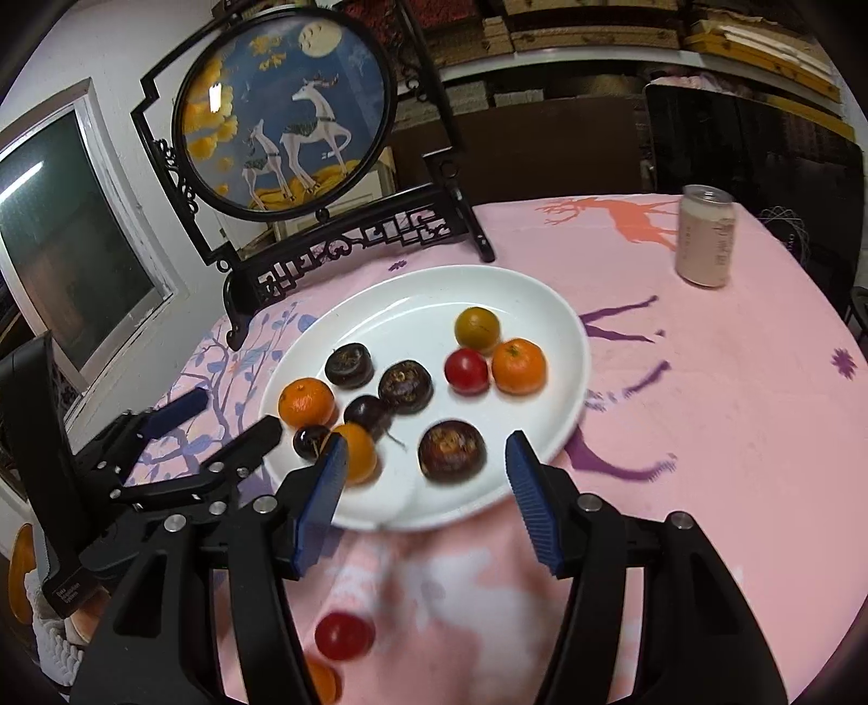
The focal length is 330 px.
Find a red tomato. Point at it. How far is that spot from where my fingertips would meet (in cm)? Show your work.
Where the fingertips would meet: pixel (432, 446), depth ≈ 12.9 cm
Red tomato: pixel (465, 370), depth ≈ 22.2 cm
Forward = object depth - fingertip depth = 22.2 - 12.9 = 9.3 cm
Right of the fingertips ≈ 2.3 cm
Down from the fingertips ≈ -2.5 cm
Straight-line distance = √(forward² + right² + down²) = √(9.3² + 2.3² + (-2.5)²) = 9.9 cm
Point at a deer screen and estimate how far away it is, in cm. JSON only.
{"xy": [288, 114], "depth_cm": 30.7}
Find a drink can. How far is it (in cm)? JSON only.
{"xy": [706, 242], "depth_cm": 21.0}
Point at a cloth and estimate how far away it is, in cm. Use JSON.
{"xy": [488, 596], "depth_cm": 13.8}
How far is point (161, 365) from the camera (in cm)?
97.4
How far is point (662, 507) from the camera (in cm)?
13.7
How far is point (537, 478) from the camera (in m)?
0.089
